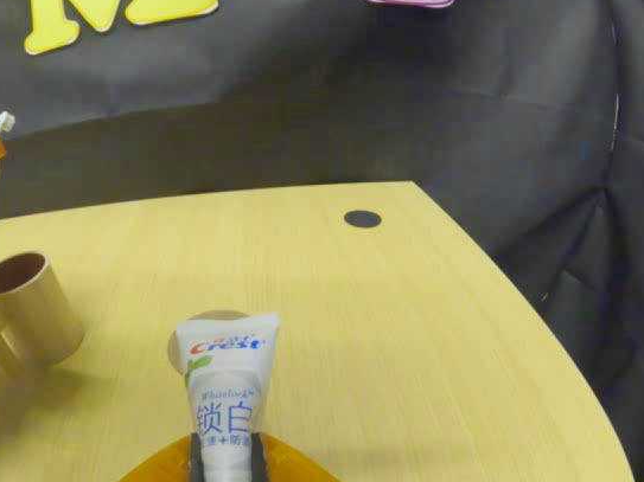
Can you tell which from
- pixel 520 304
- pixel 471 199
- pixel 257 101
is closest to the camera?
pixel 520 304

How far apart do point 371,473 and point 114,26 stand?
28.16 inches

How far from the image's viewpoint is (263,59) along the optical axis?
51.8 centimetres

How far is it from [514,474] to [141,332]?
1.128ft

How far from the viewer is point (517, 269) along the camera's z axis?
742 mm

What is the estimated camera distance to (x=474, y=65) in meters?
0.542

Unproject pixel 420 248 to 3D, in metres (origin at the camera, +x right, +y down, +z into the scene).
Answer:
(0.124, 0.008, 0.463)

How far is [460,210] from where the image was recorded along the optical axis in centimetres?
68.5

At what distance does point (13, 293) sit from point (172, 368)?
0.486 ft

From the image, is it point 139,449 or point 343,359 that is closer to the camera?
point 139,449

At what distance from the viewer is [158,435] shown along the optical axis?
0.702 feet

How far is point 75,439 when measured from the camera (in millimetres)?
194

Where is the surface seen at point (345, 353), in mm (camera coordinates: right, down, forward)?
(23, 105, 303)

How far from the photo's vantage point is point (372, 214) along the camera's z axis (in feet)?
1.765

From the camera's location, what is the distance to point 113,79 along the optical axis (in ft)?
1.607

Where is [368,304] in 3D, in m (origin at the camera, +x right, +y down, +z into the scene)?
(0.046, 0.069, 0.362)

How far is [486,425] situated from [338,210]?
1.269 ft

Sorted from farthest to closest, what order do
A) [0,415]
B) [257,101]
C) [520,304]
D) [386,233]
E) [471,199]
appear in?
[471,199], [257,101], [386,233], [520,304], [0,415]

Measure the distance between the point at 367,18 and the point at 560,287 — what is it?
70.4 centimetres

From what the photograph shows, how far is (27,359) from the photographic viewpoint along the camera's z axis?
24.2cm

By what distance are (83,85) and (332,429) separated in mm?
639

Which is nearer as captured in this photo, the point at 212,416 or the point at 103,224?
the point at 212,416

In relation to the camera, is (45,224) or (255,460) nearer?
(255,460)
